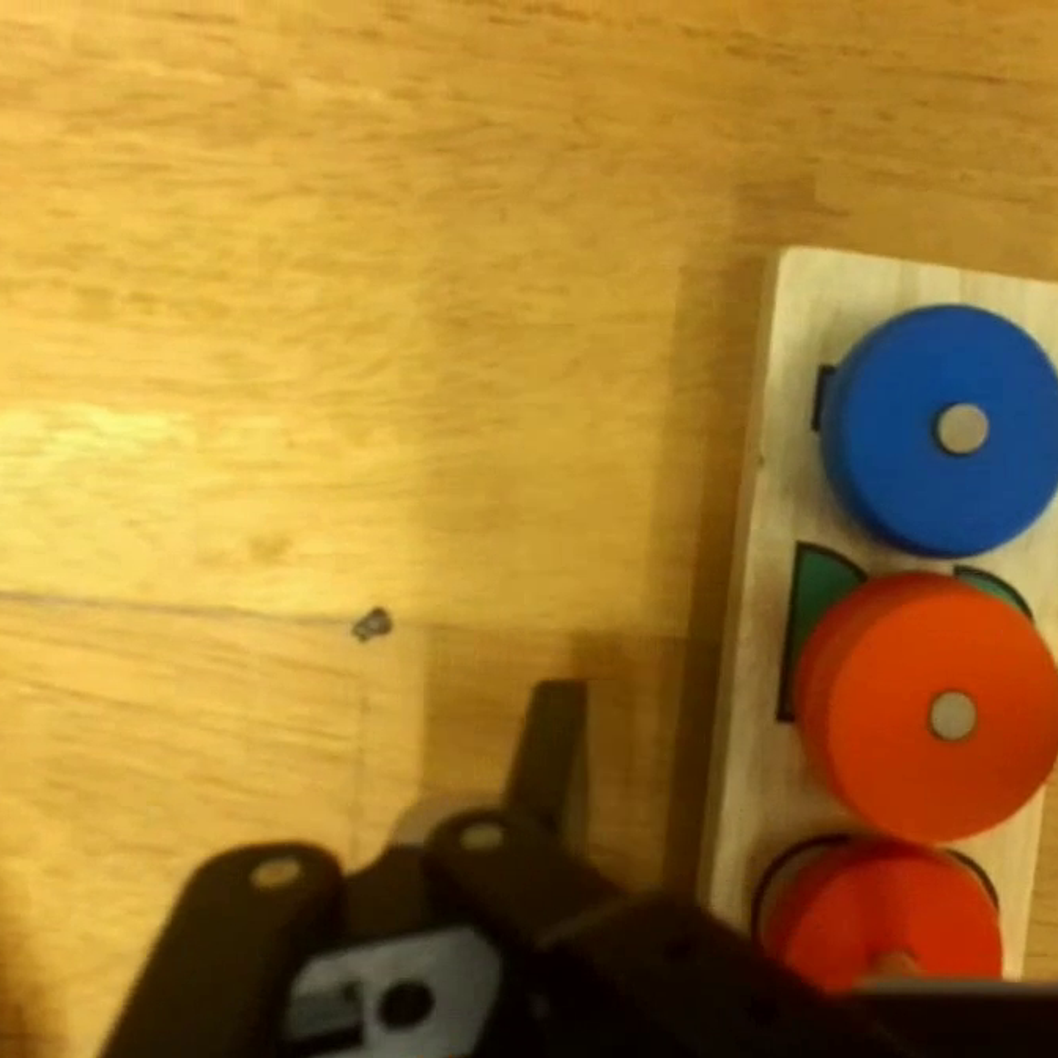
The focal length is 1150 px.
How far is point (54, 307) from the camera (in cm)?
16.8
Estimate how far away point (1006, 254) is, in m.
0.19
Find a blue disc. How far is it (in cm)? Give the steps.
Position in the image: (945, 501)
Endpoints: (858, 344), (1035, 521)
Size in pixels = √((1035 − 858)² + (521 − 344)²) = 250 px
True size ≈ 3.4 cm
Distance = focal length × true size ÷ size in pixels = 1150 × 3.4 ÷ 250 = 15.6 cm
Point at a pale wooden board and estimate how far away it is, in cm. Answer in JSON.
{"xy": [839, 288], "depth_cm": 16.6}
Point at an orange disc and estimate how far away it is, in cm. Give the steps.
Position in the image: (931, 698)
Endpoints: (853, 593), (1007, 817)
Size in pixels = √((1007 − 853)² + (817 − 593)²) = 272 px
True size ≈ 3.7 cm
Distance = focal length × true size ÷ size in pixels = 1150 × 3.7 ÷ 272 = 15.6 cm
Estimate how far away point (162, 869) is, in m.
0.18
